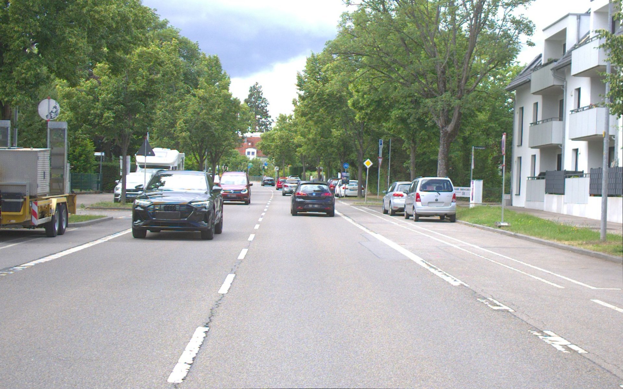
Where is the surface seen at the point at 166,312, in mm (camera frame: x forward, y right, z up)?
(12450, -1602, -1361)

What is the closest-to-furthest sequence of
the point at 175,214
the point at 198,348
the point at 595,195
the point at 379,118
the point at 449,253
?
the point at 198,348
the point at 449,253
the point at 175,214
the point at 595,195
the point at 379,118

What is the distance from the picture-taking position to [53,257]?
793 inches

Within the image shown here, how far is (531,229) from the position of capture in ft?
107

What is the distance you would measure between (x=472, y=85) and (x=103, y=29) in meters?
23.7

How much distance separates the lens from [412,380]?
859 cm

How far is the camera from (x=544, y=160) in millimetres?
60486

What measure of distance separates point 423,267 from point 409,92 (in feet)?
110

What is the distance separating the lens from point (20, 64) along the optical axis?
1328 inches

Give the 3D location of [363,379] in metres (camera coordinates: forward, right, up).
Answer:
(8.60, 0.42, -1.45)

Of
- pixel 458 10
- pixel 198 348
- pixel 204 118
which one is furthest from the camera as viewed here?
pixel 204 118

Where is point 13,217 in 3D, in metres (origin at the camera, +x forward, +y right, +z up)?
(24.12, -6.41, -0.57)

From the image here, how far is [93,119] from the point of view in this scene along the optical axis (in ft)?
155

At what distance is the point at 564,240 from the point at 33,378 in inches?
824

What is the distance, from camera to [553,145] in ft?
183

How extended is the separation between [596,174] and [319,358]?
41.7 m

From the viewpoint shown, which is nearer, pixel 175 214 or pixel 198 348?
pixel 198 348

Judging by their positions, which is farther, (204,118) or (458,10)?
(204,118)

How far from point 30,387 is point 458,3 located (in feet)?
144

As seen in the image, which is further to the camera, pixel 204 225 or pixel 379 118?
pixel 379 118

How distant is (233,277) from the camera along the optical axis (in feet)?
55.3

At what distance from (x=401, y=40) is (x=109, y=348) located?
50.4 m

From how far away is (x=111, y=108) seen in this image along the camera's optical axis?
4668cm
